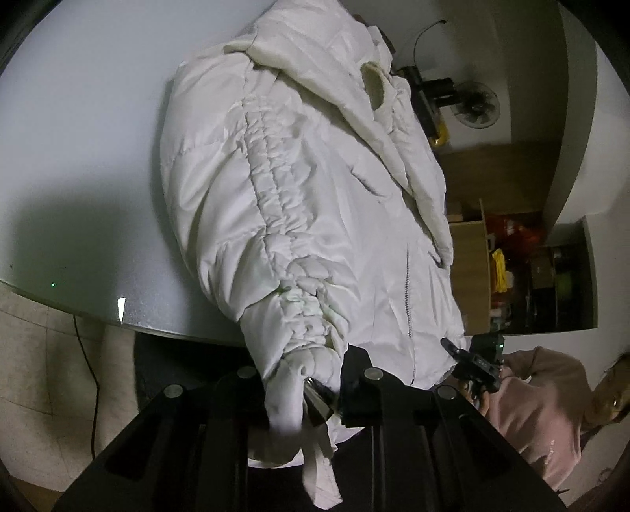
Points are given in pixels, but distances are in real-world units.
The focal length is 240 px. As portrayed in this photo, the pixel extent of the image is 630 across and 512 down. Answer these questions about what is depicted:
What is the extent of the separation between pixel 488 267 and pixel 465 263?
0.201 meters

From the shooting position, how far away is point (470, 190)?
6.340 feet

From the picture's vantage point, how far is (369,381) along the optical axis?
8.1 cm

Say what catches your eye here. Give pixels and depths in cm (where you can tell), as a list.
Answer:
- white puffer jacket (315,205)
- person (551,406)
- fan (477,106): 123.4 cm
- pale round table (79,138)

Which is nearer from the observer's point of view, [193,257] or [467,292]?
[193,257]

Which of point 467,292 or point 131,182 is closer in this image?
point 131,182

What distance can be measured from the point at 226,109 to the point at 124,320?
12.9 cm

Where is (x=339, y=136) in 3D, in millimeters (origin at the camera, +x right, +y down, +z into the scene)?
(27, -120, 203)

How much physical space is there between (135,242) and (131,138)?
0.062 meters

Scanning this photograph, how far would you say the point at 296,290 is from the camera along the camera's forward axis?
97mm

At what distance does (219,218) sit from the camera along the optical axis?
0.328ft

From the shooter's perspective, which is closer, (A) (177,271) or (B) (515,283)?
(A) (177,271)

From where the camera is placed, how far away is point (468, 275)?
158.2 centimetres

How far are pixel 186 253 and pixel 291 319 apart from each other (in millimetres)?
63

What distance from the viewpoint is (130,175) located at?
9.9 centimetres

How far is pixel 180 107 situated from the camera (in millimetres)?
101

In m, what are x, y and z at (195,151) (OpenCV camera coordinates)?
(-0.058, -0.056, 0.102)

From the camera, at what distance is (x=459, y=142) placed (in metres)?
2.001
